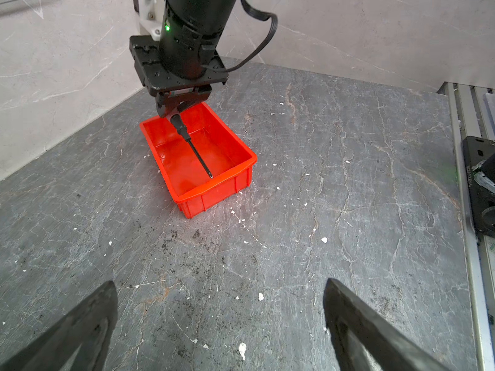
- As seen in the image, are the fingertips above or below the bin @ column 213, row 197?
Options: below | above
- below
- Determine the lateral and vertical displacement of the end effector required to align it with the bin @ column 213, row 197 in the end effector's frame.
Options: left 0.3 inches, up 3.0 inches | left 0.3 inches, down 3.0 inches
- left 0.3 inches, down 3.0 inches
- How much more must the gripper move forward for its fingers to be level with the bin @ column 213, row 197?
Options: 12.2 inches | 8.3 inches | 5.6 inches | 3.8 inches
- 8.3 inches
